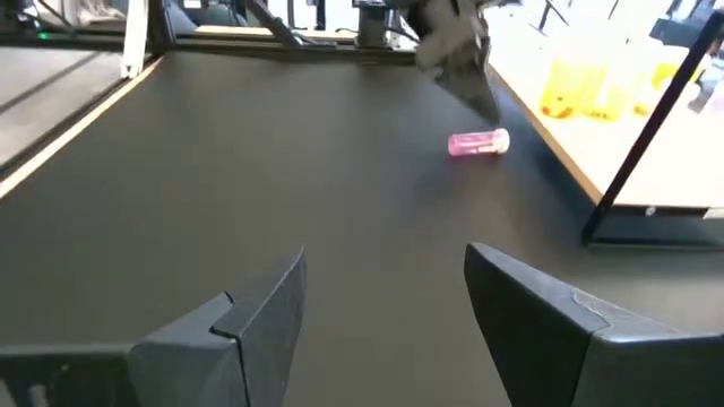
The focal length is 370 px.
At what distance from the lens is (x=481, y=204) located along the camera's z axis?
342 mm

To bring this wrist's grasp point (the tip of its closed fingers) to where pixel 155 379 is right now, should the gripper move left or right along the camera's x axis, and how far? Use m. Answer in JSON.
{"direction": "left", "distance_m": 0.032}

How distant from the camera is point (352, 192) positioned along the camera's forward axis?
1.127 feet

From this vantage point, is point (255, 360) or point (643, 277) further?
point (643, 277)

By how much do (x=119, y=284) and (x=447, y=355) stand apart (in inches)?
8.71

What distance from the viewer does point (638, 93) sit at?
15.25 inches

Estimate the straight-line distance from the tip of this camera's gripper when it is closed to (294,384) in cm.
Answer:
13.3

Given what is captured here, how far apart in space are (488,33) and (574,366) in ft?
1.029

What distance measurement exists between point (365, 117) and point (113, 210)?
0.293 m

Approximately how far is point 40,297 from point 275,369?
0.818 feet

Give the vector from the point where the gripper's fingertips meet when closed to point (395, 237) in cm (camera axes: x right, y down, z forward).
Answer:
(1.8, 1.0, 19.1)

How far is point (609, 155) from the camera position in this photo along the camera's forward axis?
0.328m

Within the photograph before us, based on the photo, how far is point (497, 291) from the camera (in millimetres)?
87

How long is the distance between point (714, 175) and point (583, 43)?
18.3 centimetres

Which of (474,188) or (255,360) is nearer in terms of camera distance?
(255,360)

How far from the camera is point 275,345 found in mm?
75

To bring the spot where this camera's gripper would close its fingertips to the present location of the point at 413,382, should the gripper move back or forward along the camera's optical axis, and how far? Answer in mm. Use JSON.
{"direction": "forward", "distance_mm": 98}

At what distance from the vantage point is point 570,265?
286 millimetres

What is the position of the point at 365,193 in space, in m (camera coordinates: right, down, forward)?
(0.005, -0.008, 0.343)

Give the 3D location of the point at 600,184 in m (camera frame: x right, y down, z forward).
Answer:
(0.193, -0.014, 0.292)

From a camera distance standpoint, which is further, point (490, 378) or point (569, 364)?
point (490, 378)

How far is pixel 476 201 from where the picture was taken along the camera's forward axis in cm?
34.3

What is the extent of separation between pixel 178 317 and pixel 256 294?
0.191m

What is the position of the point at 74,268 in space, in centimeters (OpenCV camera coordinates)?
(-20.1, 4.6, 25.5)

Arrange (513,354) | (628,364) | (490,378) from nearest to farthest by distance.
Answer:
(628,364) → (513,354) → (490,378)

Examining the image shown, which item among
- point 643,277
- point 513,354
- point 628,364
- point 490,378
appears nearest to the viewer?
point 628,364

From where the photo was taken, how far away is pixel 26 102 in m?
0.447
